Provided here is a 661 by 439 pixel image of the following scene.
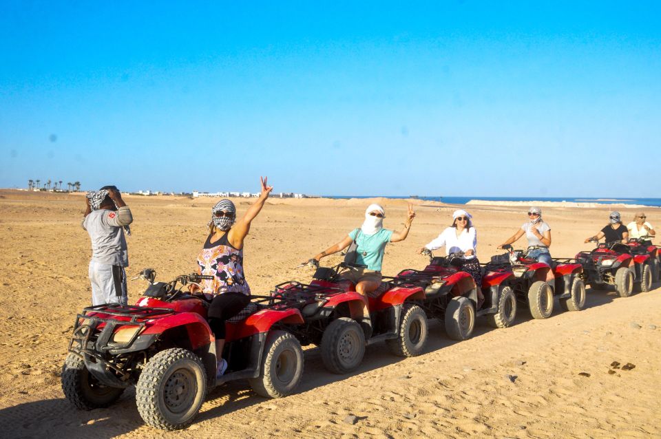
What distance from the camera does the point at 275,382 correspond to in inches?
243

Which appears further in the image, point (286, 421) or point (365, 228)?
point (365, 228)

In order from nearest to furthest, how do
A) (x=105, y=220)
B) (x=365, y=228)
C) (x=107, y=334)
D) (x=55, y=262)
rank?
1. (x=107, y=334)
2. (x=105, y=220)
3. (x=365, y=228)
4. (x=55, y=262)

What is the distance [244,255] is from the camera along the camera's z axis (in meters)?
19.6

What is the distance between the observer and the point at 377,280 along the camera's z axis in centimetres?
796

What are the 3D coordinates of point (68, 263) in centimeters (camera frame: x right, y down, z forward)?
(-702, 117, 1578)

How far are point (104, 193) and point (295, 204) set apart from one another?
49.2m

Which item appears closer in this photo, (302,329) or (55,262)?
(302,329)

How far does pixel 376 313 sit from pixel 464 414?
246 cm

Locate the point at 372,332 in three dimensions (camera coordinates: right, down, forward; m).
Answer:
(0.58, 1.54, 8.05)

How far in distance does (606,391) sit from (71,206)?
38.3 m

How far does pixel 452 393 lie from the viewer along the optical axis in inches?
254

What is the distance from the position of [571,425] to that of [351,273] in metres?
3.51

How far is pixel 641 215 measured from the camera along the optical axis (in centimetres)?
1628

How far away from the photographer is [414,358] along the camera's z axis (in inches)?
320

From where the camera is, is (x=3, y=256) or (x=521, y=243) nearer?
(x=3, y=256)

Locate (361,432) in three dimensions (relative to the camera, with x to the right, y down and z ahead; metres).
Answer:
(0.28, 1.92, 5.31)

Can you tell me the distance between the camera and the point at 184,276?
5.92 meters

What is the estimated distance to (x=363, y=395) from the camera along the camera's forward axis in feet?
20.9

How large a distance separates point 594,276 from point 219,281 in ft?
35.7

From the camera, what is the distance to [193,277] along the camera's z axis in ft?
19.4

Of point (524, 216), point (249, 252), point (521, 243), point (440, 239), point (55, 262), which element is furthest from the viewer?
point (524, 216)

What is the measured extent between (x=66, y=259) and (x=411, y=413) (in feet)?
43.3
